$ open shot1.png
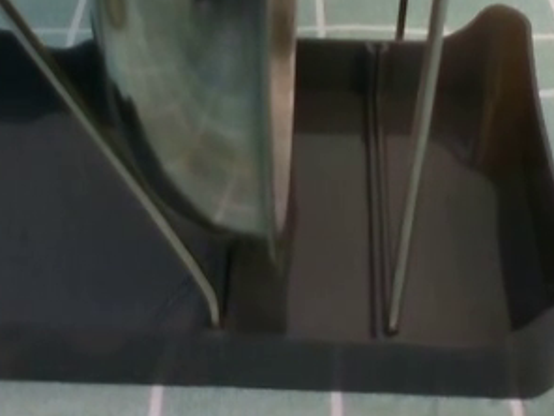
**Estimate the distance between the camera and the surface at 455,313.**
About 34.1 cm from the camera.

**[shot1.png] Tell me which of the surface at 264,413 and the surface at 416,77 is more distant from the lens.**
The surface at 416,77, it's more distant.

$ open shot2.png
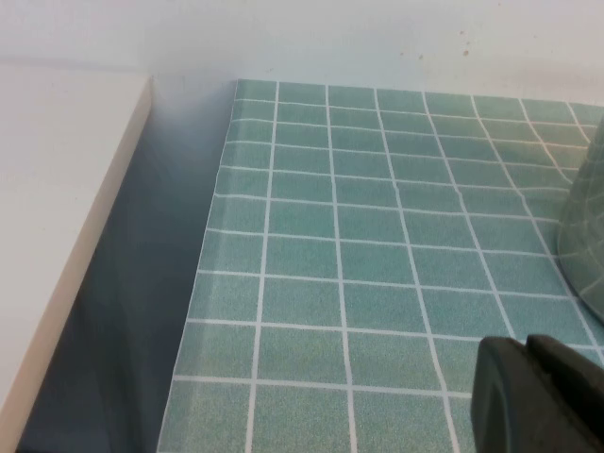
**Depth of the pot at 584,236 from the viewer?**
Depth: 34.2 cm.

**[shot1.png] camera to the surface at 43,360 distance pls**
That's 31.4 cm.

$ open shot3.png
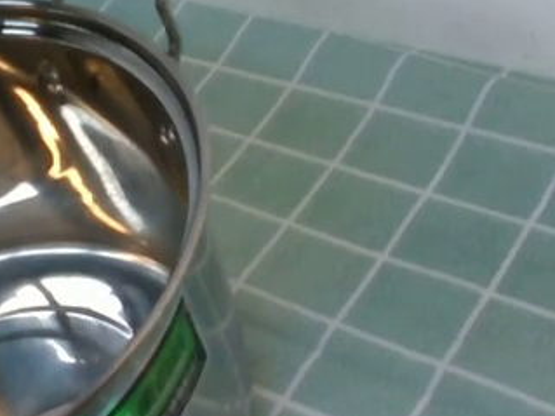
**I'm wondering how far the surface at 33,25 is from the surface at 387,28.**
I'd say 19.9 cm.

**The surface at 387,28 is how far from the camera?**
52.3 cm from the camera.

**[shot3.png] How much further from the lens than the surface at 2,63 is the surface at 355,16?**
by 12.6 cm

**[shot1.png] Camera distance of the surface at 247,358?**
Approximately 31.1 cm.

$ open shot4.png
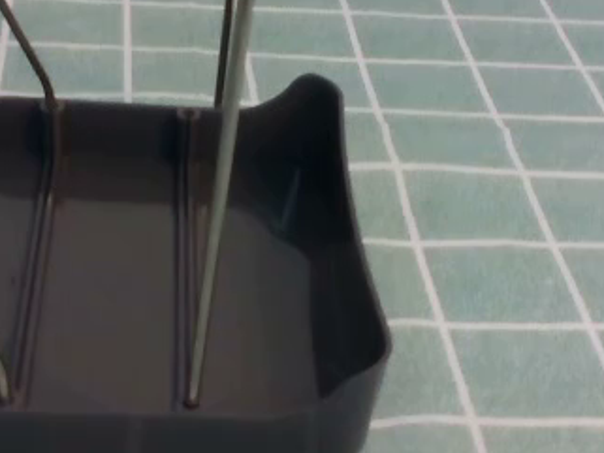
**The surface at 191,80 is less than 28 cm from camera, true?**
no

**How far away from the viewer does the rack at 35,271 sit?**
Somewhere near 35.9 cm.

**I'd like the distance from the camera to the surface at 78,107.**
That's 39.6 cm.

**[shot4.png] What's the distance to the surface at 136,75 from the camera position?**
45.1 cm, roughly.

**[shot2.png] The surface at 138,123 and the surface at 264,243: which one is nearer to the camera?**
The surface at 264,243.

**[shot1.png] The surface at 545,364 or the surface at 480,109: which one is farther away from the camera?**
The surface at 480,109 is deeper.

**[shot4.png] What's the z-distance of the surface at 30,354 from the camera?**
The depth is 33.2 cm.

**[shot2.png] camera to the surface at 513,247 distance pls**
Estimated at 38.8 cm.

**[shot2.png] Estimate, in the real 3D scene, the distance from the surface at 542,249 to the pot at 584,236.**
My estimate is 4.8 cm.

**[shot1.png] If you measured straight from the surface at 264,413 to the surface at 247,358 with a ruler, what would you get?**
1.6 cm

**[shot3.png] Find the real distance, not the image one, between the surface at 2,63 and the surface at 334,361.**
approx 17.0 cm

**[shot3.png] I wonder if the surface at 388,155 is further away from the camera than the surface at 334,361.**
yes

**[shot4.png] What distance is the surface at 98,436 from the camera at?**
The camera is 29.7 cm from the surface at 98,436.

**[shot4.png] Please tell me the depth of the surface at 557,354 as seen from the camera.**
That's 36.6 cm.

